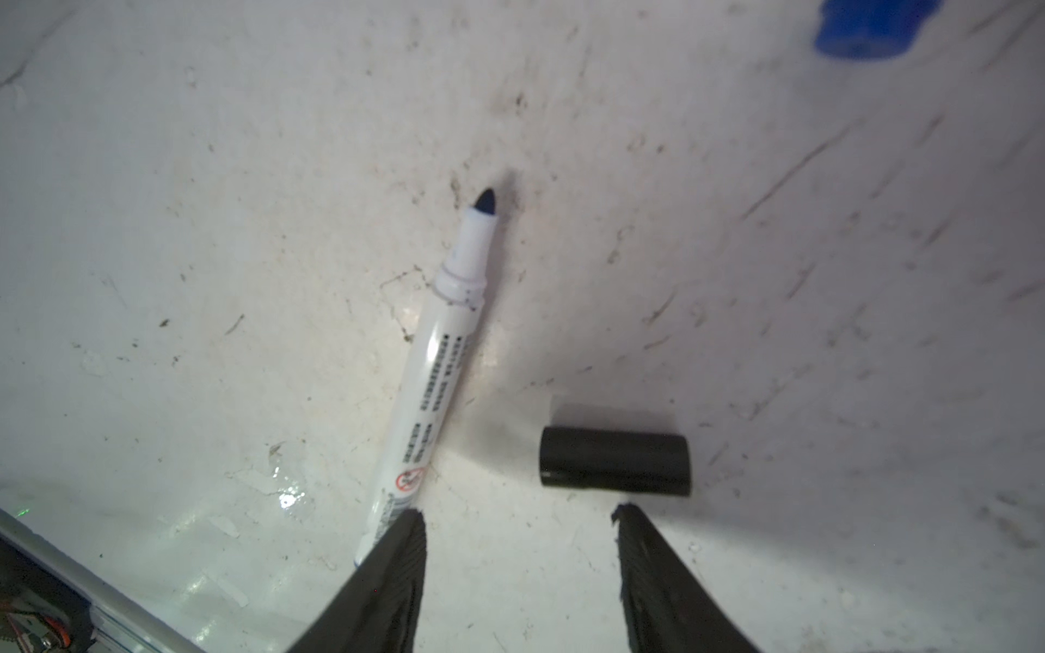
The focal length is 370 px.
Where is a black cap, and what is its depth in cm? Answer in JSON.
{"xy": [614, 460], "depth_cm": 8.8}
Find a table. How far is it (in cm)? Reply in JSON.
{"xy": [169, 169], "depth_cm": 10.6}
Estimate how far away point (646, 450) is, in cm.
8.8
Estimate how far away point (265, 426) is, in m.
0.133
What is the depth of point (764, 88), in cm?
6.4
